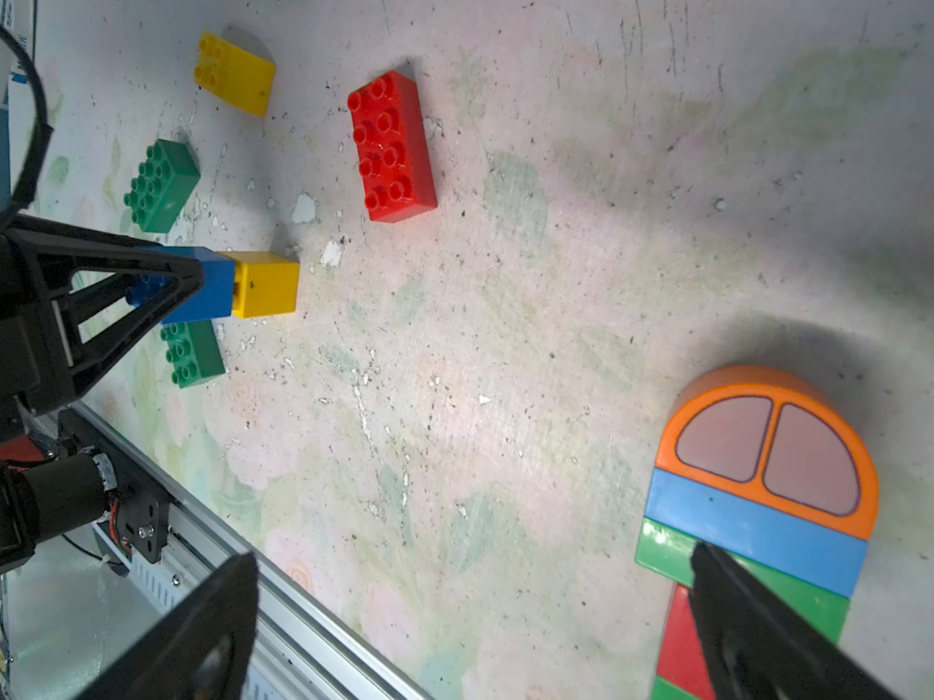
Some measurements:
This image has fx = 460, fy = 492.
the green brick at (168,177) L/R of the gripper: Left.
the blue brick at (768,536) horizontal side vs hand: Right.
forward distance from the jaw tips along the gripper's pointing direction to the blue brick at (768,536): 4.4 centimeters.
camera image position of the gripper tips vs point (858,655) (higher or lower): Higher.
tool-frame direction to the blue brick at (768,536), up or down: Down.
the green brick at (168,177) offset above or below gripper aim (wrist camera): 1.9 centimeters up.
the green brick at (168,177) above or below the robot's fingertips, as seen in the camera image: Above.
